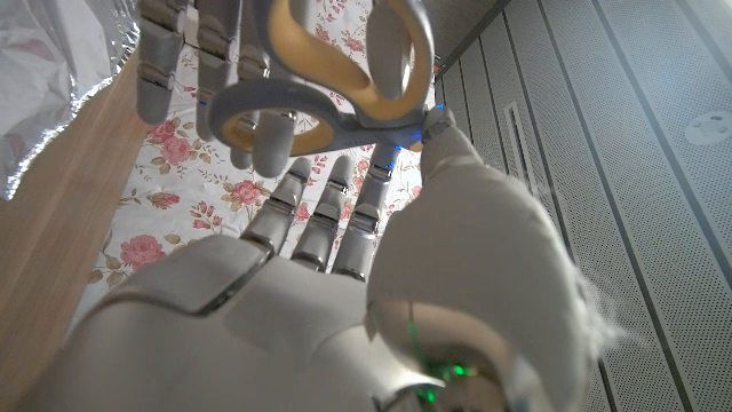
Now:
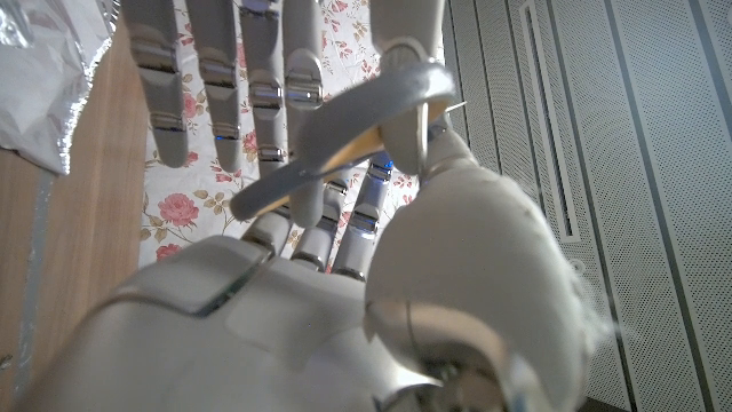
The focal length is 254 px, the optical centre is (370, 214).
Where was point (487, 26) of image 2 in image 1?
[477, 119]
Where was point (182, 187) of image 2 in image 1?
[153, 229]
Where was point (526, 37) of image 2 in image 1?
[511, 132]
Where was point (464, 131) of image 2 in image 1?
hidden
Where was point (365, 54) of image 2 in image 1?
hidden
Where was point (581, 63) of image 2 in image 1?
[561, 159]
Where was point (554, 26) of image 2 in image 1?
[535, 126]
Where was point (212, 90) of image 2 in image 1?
moved
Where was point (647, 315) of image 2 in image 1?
out of view
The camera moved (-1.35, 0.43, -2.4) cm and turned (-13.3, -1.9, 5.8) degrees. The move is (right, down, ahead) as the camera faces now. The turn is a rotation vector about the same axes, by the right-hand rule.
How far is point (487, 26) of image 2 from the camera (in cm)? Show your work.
In image 1: (477, 119)
Lens distortion: small, but non-square pixels can throw off triangulation
Estimated depth ~ 152.0 cm
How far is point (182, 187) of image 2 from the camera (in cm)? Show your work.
In image 1: (153, 229)
Lens distortion: small
Corrected for the turn = (153, 229) rotated by (13.3, 1.9, -5.8) degrees = (166, 191)
Shift in x = 166 - 182 = -16 px
Pixels from centre = 166 - 370 = -204 px
Depth = (focal length * move right - pixels from centre * move ahead) / shift = (254 * (-1.35) - (-204) * (-2.4)) / (-16) = (-342.9 - 489.6) / (-16) = -832.5 / (-16) = 52.0 cm
